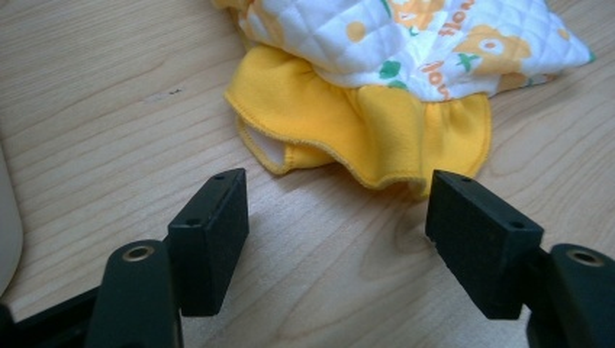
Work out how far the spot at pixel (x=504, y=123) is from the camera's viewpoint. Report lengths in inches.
5.3

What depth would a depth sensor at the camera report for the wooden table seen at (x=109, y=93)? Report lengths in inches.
5.4

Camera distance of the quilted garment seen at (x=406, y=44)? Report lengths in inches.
5.1

